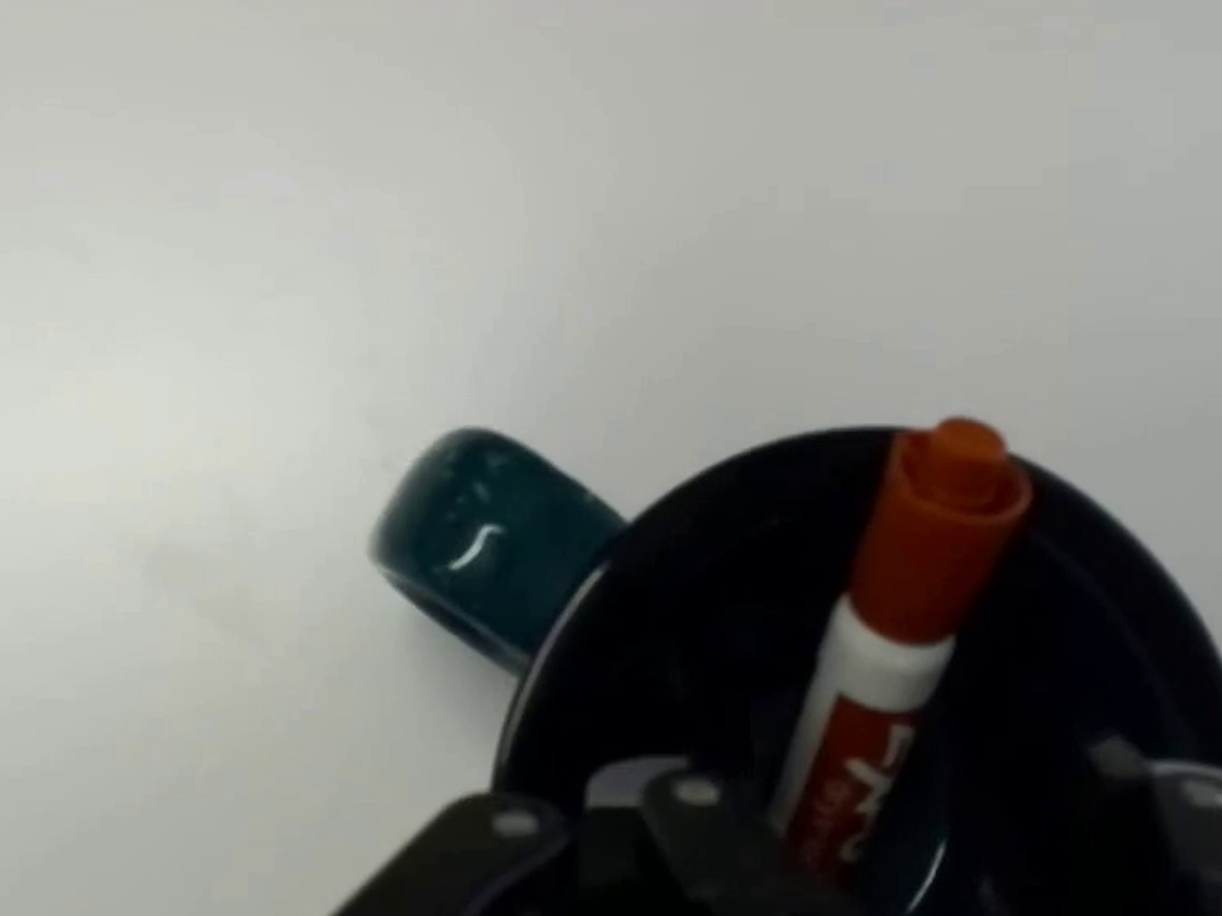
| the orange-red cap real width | 0.016 m |
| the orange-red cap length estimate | 0.029 m |
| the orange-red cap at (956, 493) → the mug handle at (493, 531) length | 0.062 m |
